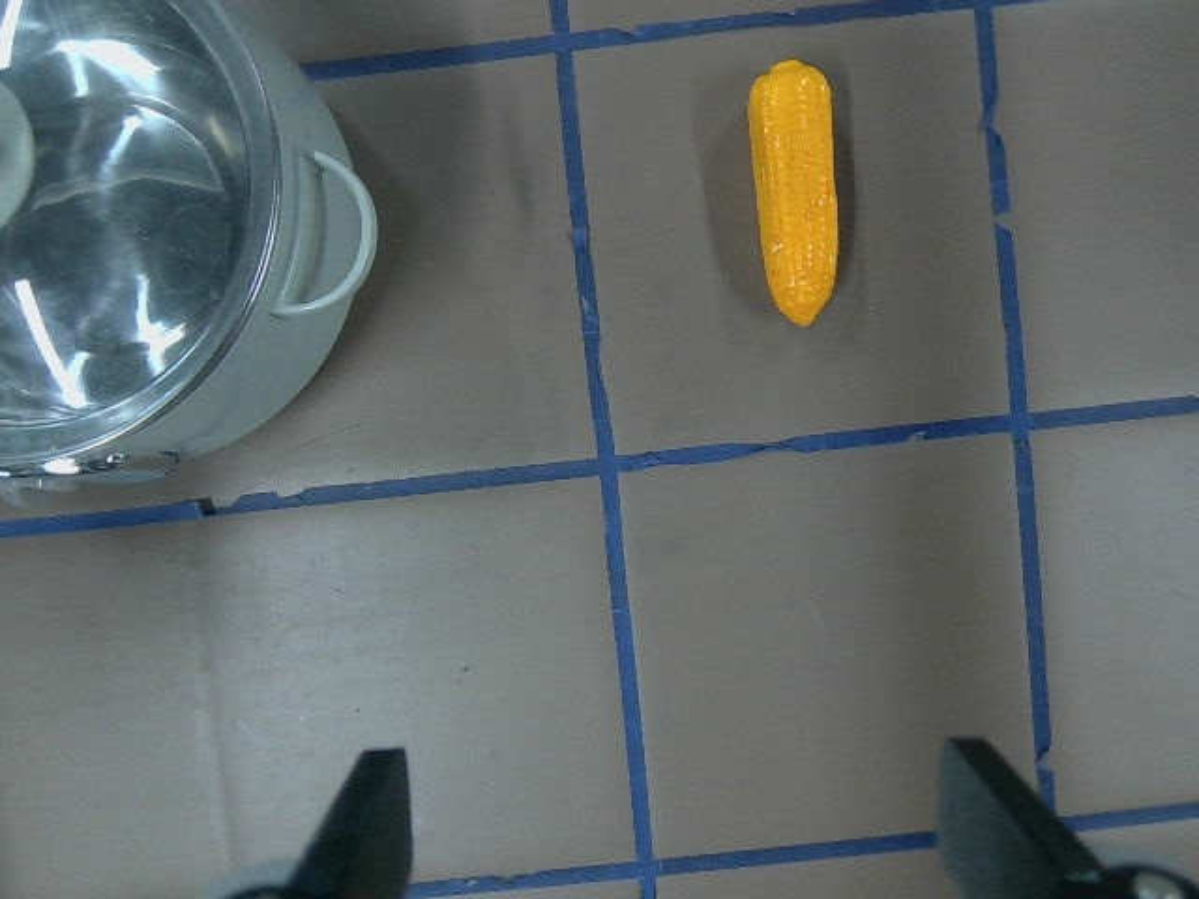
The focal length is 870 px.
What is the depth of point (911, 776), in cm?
50.5
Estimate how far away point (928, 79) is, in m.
0.486
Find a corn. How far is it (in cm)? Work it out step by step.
Pixel: (797, 190)
Opposite edges: (788, 60), (800, 324)
Span in pixels = √((800 - 788)² + (324 - 60)²) = 264 px
Physical span ≈ 13.8 cm
Depth = focal length × physical span / span in pixels = 870 × 13.8 / 264 = 45.5 cm
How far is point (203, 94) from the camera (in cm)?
42.4
